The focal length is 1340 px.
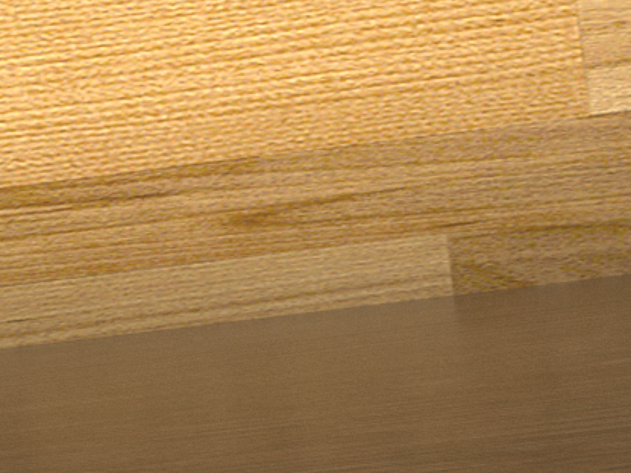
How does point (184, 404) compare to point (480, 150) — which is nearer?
point (184, 404)

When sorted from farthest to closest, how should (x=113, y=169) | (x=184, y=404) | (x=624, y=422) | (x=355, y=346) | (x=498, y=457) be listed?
1. (x=113, y=169)
2. (x=355, y=346)
3. (x=184, y=404)
4. (x=624, y=422)
5. (x=498, y=457)

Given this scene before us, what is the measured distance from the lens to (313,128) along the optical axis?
126 centimetres

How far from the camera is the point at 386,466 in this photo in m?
0.54

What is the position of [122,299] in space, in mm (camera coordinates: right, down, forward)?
(-180, 59, 1243)

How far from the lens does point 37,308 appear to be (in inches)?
48.6

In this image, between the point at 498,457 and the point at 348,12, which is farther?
the point at 348,12

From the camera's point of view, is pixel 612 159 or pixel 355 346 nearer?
pixel 355 346

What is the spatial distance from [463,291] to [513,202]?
3.7 inches

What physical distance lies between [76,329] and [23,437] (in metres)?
0.55

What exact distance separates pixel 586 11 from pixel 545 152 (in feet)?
0.45

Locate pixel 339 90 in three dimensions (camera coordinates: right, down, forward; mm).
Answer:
(21, -136, 1259)

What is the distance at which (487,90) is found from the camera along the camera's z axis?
1.27 m

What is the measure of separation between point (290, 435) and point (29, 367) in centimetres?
47

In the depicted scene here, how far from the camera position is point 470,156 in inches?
50.1

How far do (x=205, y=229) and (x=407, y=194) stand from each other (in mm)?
190

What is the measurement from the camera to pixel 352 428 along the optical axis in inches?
24.7

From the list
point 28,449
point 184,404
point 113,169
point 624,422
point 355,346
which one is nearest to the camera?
point 624,422

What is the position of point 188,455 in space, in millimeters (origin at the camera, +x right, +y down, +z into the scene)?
(-56, 97, 599)

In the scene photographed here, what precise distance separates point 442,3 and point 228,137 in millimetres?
234

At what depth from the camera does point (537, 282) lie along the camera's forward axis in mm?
1281

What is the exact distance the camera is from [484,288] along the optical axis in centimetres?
128

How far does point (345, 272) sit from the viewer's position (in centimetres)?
126
